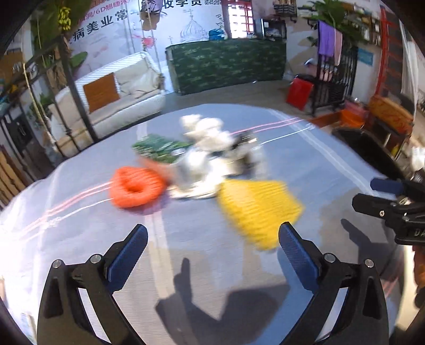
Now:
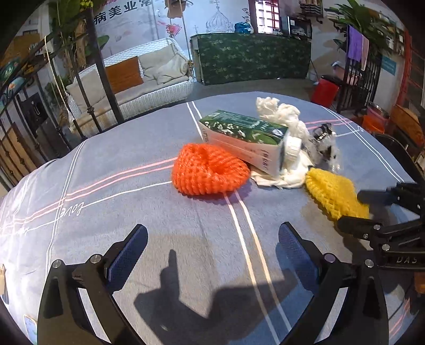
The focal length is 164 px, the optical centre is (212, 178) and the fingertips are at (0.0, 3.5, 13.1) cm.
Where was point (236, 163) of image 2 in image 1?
[151, 181]
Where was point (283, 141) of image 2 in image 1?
[183, 159]
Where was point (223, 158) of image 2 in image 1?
[141, 177]
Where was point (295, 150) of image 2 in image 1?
[196, 166]
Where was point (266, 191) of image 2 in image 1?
[180, 202]
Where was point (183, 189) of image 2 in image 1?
[115, 204]
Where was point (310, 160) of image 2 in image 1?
[229, 170]
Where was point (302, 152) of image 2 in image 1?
[222, 162]
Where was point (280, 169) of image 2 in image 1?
[187, 183]
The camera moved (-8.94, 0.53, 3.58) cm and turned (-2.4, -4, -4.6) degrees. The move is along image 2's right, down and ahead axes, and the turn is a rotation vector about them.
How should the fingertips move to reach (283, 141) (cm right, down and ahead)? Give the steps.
In image 1: (183, 159)
Lens distortion: too large to triangulate
Estimated depth ≈ 14.5 cm
Right of the camera ≈ 6.9 cm
Down from the camera ≈ -3.5 cm
Offset = (right, down, depth) - fingertips = (6.9, -3.5, 14.5) - (0.0, 3.5, 13.1) = (6.9, -7.0, 1.4) cm
Between the fingers? no
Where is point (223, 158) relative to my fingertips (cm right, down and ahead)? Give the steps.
In image 1: (141, 177)
Lens distortion: too large to triangulate
Estimated depth ≈ 16.6 cm
Right of the camera = (x - centre x) * depth / focal length = (223 - 212) * 16.6 / 164 = 1.1 cm
Down from the camera = (y - centre y) * depth / focal length = (158 - 178) * 16.6 / 164 = -2.0 cm
Offset = (right, down, depth) - fingertips = (1.1, -2.0, 16.6) - (0.0, 3.5, 13.1) = (1.1, -5.5, 3.5) cm
Between the fingers? no
